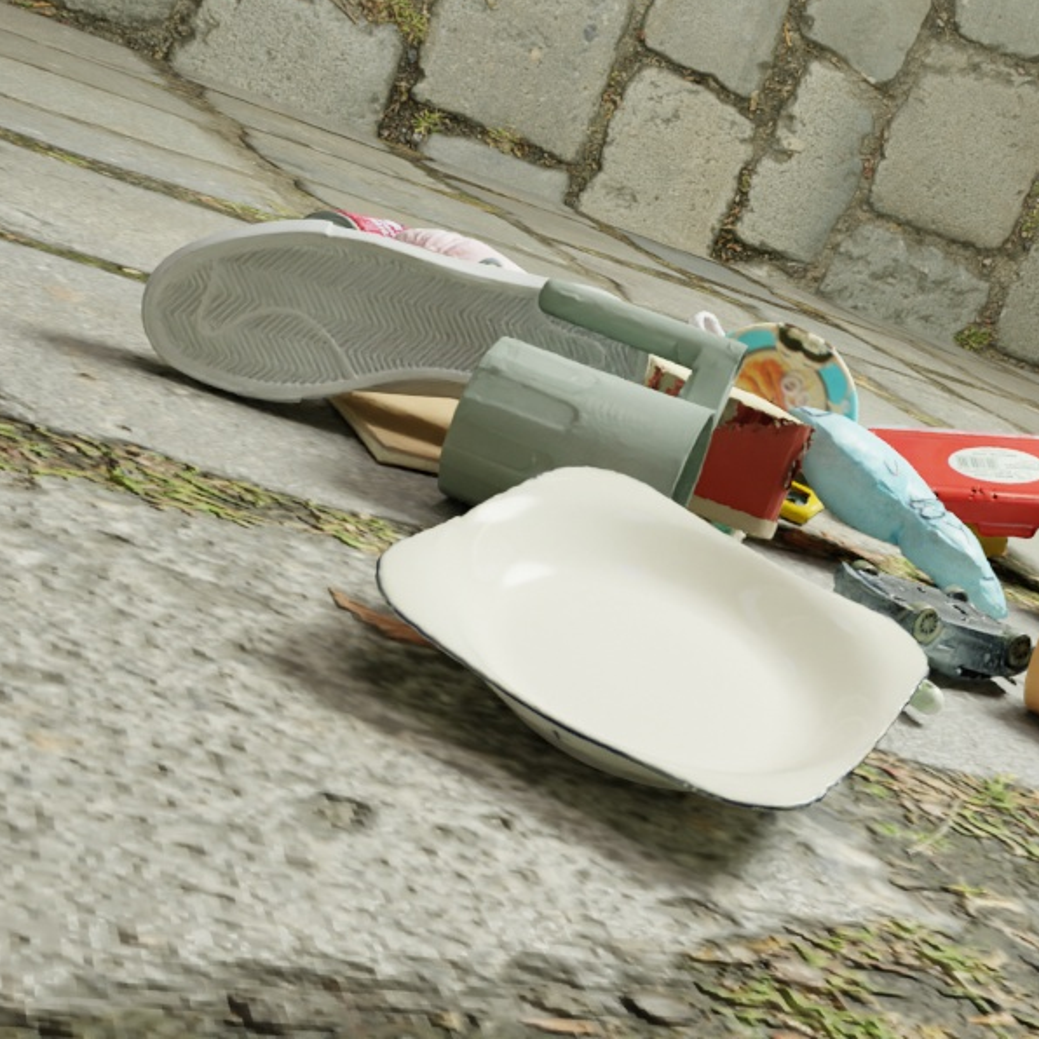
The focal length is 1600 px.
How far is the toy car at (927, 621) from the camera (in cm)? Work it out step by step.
Edges: (839, 566), (1017, 676)
Actual span ≈ 10.0 cm
Apparent span = √((1017 − 839)² + (676 − 566)²) = 209 px
Depth = focal length × actual span ÷ apparent span = 1600 × 10.0 ÷ 209 = 76.6 cm
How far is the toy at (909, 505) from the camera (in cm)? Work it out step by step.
Edges: (802, 452), (1007, 610)
Actual span ≈ 14.8 cm
Apparent span = √((1007 − 802)² + (610 − 452)²) = 259 px
Depth = focal length × actual span ÷ apparent span = 1600 × 14.8 ÷ 259 = 91.4 cm
